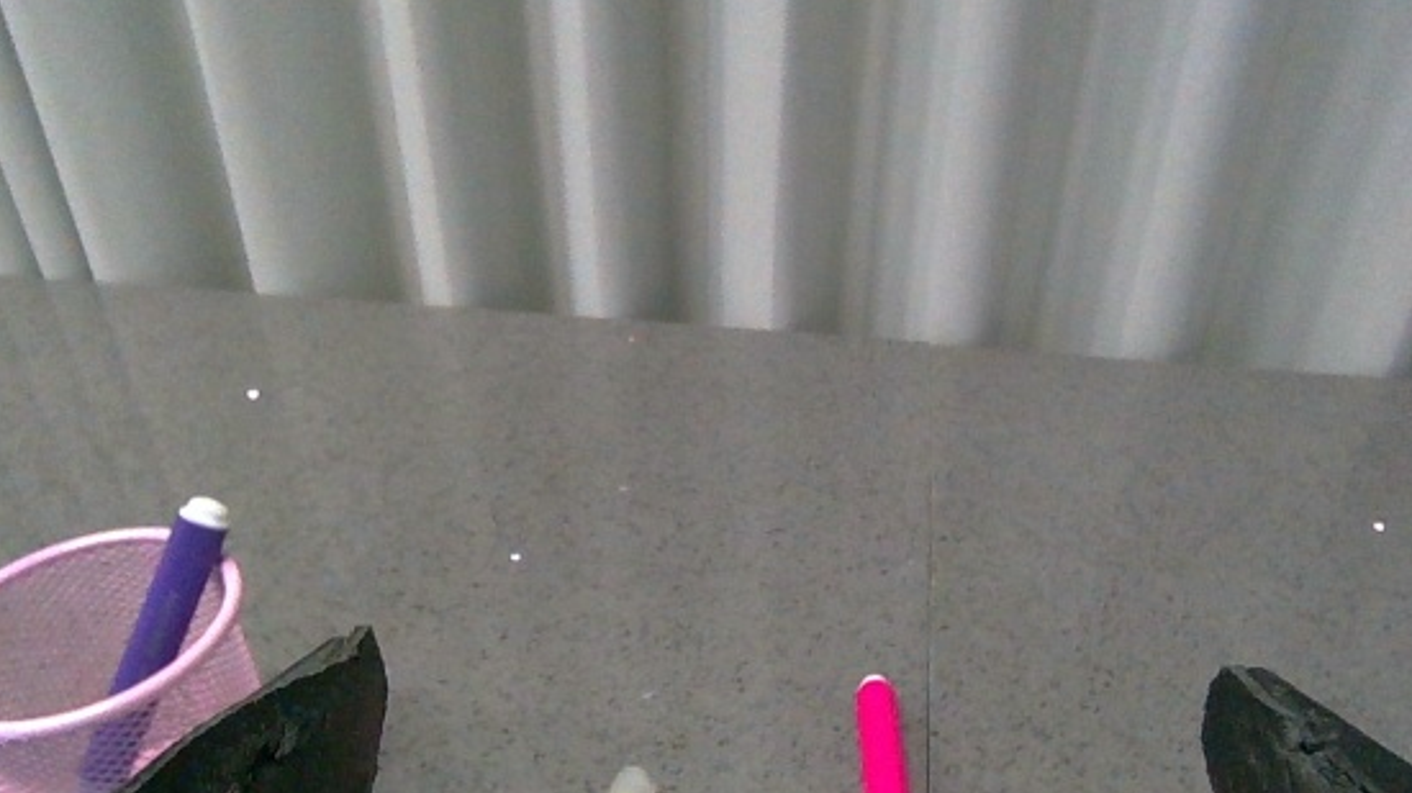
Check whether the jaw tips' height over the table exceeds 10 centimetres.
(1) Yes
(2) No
1
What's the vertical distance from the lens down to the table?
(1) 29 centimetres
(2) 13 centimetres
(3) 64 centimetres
1
